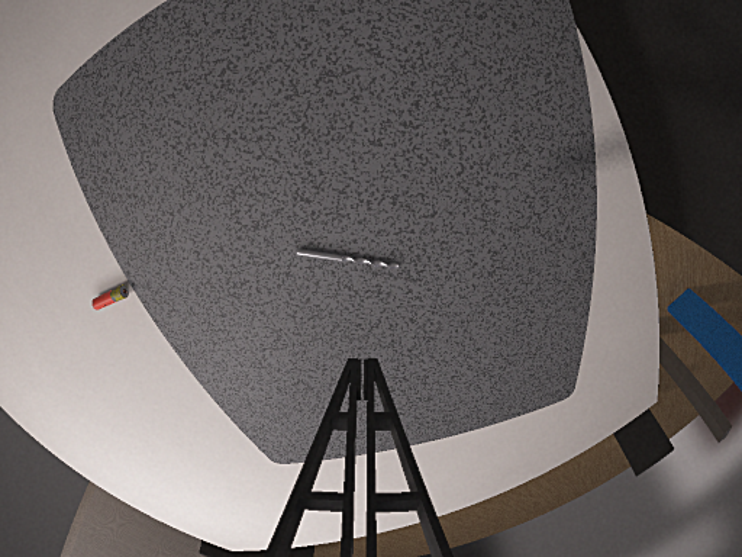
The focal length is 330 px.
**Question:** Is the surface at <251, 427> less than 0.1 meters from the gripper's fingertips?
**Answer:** Nope.

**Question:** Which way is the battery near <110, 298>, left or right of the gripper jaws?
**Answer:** left

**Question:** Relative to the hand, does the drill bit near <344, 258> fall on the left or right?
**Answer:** left

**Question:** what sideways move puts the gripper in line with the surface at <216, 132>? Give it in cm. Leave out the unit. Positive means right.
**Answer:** -8.5

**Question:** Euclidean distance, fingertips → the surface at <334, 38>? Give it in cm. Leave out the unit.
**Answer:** 15.8

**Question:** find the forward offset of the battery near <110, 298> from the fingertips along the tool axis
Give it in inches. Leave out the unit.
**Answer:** 3.4

